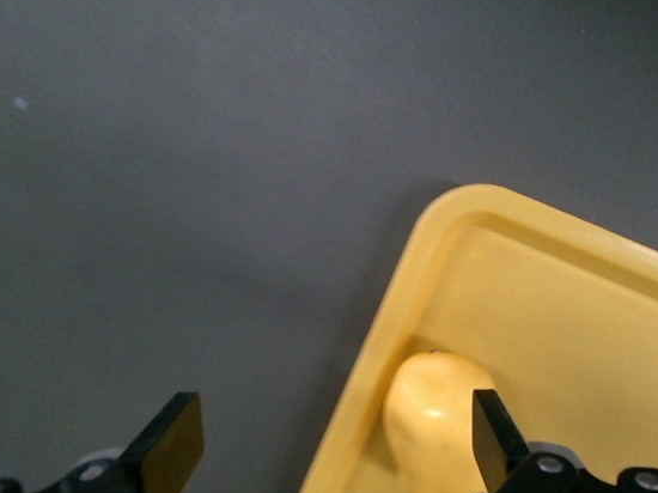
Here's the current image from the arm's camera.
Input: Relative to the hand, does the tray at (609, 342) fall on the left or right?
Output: Easy: right.
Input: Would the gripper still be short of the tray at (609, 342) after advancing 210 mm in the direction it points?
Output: no
